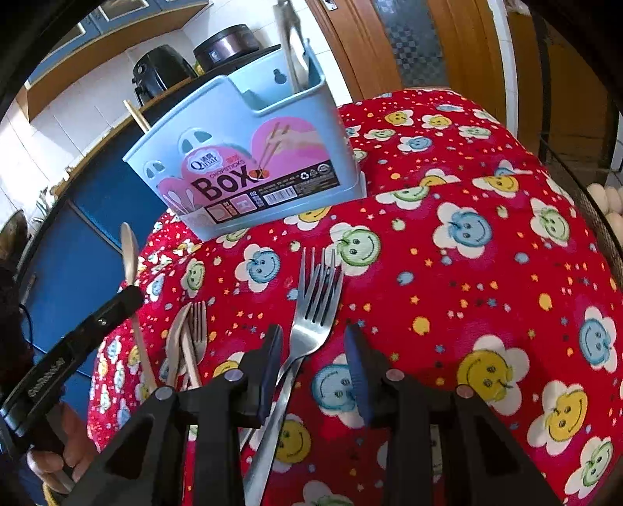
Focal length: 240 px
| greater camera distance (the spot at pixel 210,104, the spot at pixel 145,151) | the spot at pixel 145,151 |
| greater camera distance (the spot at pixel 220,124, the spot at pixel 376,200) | the spot at pixel 376,200 |
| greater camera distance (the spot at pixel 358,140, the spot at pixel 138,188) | the spot at pixel 138,188 |
